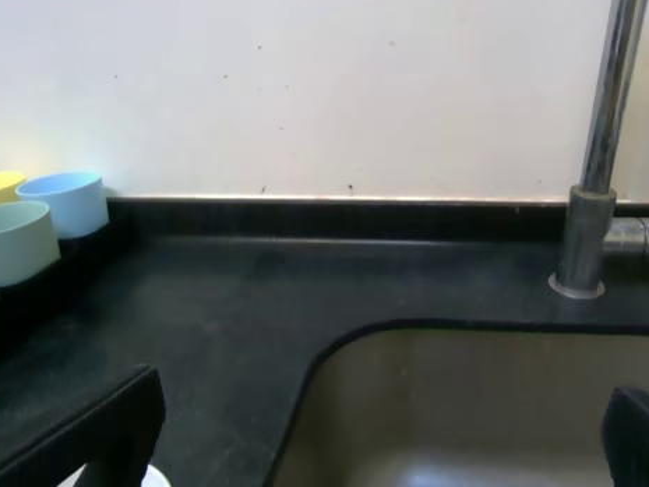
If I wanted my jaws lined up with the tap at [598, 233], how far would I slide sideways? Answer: 173 millimeters right.
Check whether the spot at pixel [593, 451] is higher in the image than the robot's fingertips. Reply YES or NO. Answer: NO.
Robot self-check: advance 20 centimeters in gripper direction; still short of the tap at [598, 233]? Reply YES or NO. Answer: YES.
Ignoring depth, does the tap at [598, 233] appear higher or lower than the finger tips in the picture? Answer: Higher.
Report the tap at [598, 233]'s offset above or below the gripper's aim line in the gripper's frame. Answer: 98 millimeters down.
